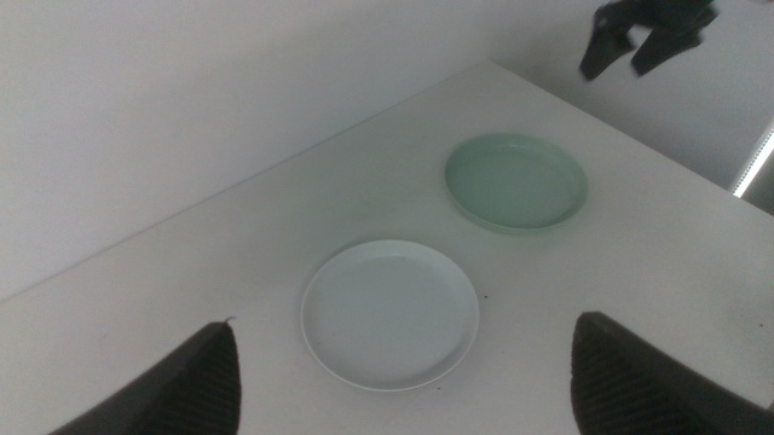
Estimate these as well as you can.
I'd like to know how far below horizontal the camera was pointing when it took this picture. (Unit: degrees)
46
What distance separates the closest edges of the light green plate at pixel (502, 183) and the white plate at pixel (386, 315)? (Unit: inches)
2.8
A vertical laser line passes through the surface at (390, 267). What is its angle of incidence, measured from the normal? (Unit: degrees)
2
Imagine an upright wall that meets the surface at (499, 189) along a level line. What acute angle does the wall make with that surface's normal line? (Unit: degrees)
2
